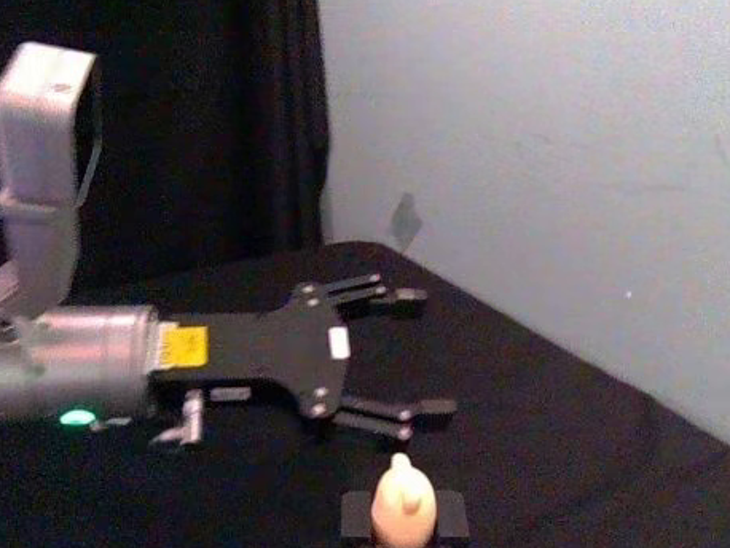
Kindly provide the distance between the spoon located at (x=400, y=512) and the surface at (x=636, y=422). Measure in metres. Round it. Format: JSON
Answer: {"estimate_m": 0.39}
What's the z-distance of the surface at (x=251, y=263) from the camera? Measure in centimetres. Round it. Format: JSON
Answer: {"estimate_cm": 80}
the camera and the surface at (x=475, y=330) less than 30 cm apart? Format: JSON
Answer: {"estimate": false}
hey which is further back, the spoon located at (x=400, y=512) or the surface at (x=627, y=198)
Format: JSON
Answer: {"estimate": "surface at (x=627, y=198)"}
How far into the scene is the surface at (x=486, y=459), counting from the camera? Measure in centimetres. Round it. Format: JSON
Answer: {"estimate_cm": 44}
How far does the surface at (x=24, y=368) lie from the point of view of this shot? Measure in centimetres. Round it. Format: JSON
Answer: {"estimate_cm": 28}
